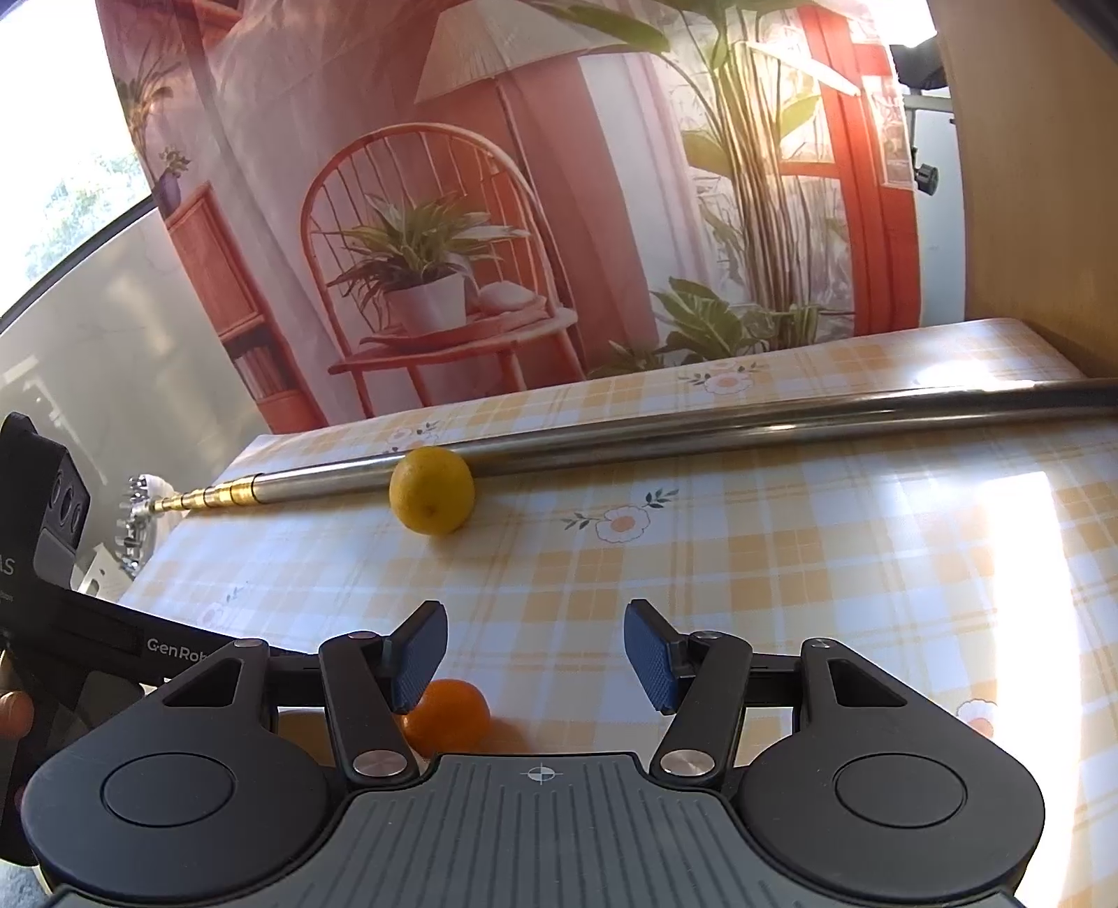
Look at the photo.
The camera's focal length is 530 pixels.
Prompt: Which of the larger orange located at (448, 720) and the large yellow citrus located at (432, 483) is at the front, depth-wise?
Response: The larger orange.

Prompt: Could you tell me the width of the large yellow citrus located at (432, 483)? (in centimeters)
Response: 5.4 cm.

